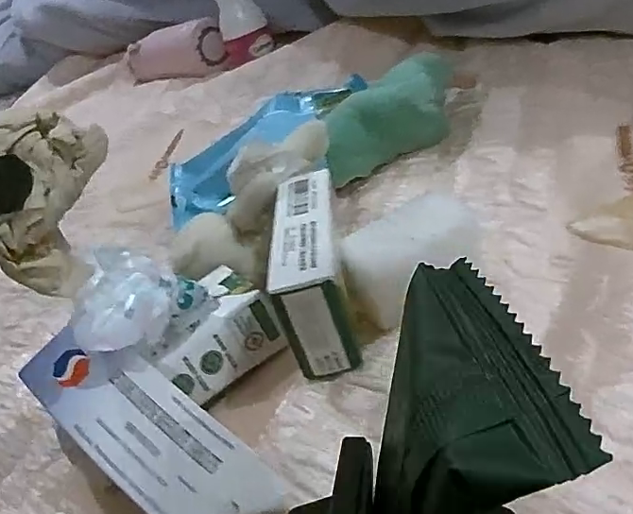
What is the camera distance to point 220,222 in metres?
0.311

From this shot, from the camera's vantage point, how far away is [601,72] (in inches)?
12.81

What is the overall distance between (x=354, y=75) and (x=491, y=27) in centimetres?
11.1

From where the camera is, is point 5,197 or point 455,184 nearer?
point 5,197

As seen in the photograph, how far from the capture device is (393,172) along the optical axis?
366 mm

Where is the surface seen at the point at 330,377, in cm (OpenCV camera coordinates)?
(0.6, 5.3, 25.3)

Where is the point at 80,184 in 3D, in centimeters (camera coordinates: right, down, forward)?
(-8.2, -2.6, 19.0)

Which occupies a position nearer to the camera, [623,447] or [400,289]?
[623,447]

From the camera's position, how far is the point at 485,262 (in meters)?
0.273

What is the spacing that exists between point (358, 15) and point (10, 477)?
1.467 ft

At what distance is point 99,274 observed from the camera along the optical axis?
0.239 metres

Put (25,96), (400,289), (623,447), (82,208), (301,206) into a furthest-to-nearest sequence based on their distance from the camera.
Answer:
1. (25,96)
2. (82,208)
3. (301,206)
4. (400,289)
5. (623,447)

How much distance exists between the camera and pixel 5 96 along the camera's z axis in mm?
1010

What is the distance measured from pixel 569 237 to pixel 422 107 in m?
0.136

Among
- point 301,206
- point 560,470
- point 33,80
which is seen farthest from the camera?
point 33,80

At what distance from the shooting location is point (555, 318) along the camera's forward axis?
0.752ft

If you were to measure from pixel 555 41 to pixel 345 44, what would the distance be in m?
0.198

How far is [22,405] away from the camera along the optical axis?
326 millimetres

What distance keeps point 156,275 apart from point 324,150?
138 mm

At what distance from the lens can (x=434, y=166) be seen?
1.152ft

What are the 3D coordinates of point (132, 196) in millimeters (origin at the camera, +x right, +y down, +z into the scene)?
(-159, -54, 487)

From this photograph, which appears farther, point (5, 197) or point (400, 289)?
point (400, 289)

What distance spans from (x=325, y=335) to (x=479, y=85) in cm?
24.0
